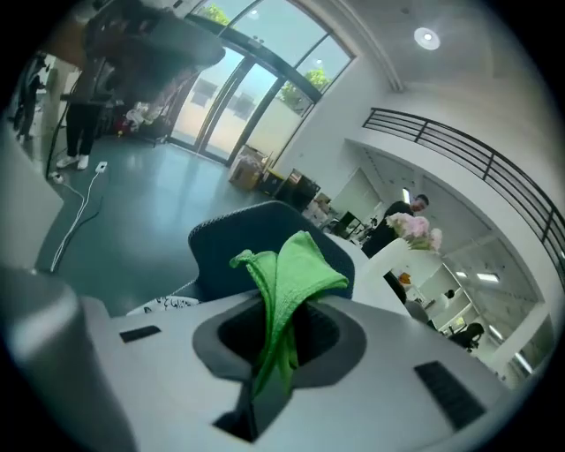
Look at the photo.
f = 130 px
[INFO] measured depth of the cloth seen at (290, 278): 0.3 feet
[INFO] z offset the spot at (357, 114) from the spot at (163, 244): 5.6 feet
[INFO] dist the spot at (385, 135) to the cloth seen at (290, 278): 11.7 feet
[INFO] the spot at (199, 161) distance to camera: 7.1 feet
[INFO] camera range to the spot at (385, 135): 6.9 feet
